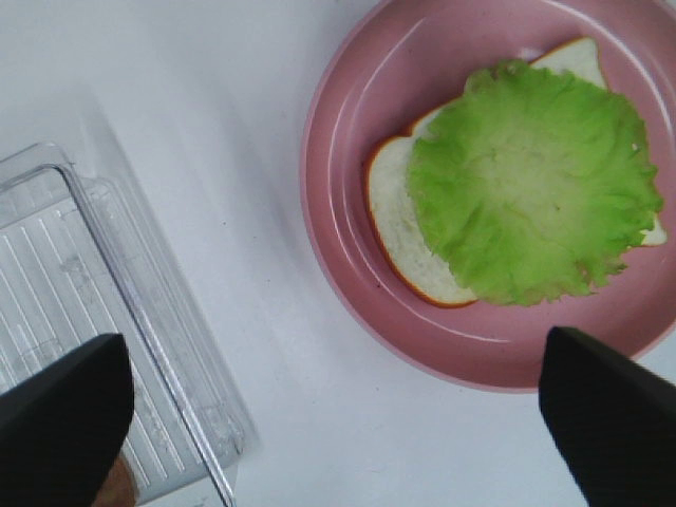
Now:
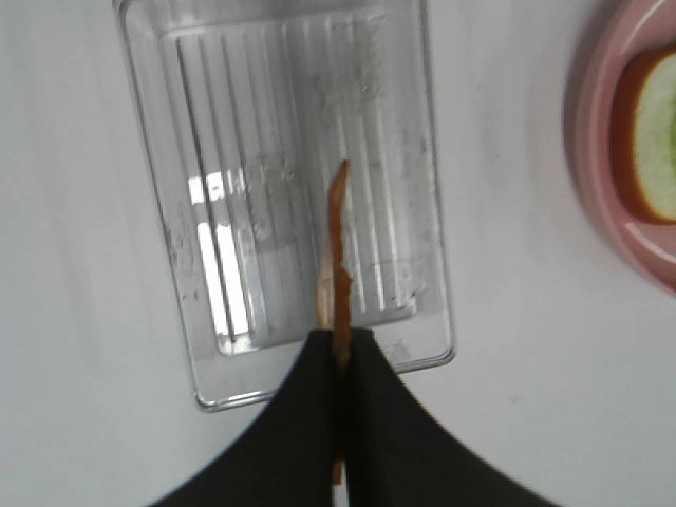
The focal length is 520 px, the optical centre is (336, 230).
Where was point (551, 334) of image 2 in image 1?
[393, 447]
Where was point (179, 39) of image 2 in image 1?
out of view
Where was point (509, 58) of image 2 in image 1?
[248, 184]
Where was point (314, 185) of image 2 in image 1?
hidden
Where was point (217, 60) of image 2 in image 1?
out of view
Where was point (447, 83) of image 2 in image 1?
[194, 225]
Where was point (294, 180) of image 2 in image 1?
hidden
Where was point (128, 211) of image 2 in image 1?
out of view
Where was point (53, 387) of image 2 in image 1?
out of view
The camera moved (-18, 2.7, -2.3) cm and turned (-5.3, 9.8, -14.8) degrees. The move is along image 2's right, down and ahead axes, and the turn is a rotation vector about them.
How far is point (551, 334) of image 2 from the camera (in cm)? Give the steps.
Same point in image 1: (393, 447)
Lens distortion: small
With the camera's turn undone = (393, 447) rotated by (5.3, -9.8, 14.8) degrees = (255, 390)
Disparity in x = 255 - 551 = -296 px
Pixels from centre = 255 - 336 = -81 px
Depth = (focal length · move right - pixels from centre · move ahead) / disparity = (520 · (-18) - (-81) · (-2.3)) / (-296) = (-9360 - 186.3) / (-296) = -9546.3 / (-296) = 32.3 cm
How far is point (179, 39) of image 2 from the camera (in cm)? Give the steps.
Same point in image 1: out of view, so can't triangulate
Depth by eye ≈ 27.1 cm
